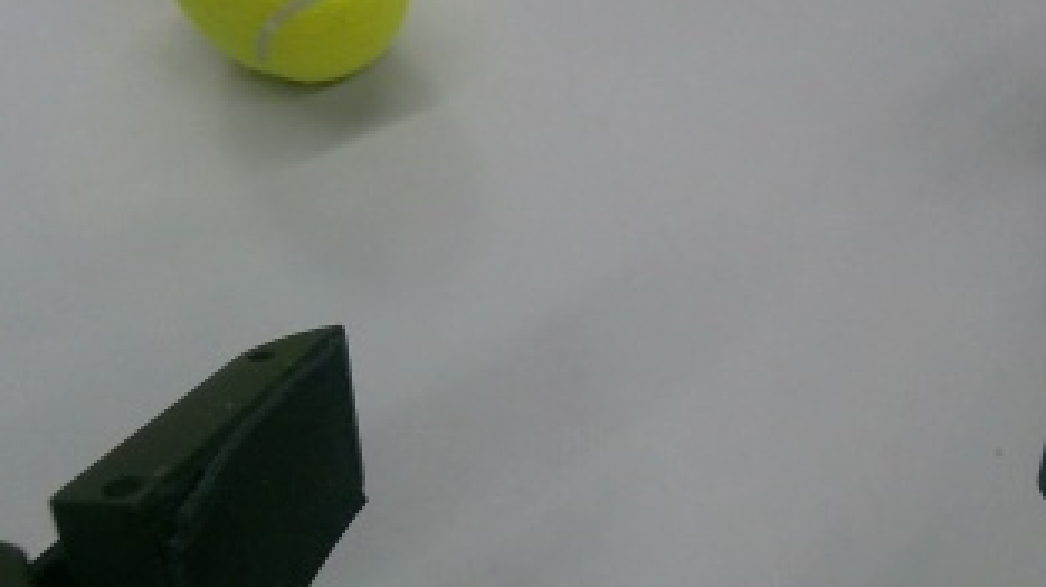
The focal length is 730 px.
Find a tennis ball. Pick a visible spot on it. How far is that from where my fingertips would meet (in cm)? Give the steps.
Where the fingertips would meet: at (688, 358), depth ≈ 11.2 cm
Tennis ball: at (296, 5), depth ≈ 18.5 cm
Forward = object depth - fingertip depth = 18.5 - 11.2 = 7.3 cm
Right of the fingertips ≈ -9.4 cm
Down from the fingertips ≈ -8.9 cm
Straight-line distance = √(forward² + right² + down²) = √(7.3² + (-9.4)² + (-8.9)²) = 14.9 cm
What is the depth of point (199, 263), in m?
0.19
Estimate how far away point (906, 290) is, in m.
0.25
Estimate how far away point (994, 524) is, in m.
0.22
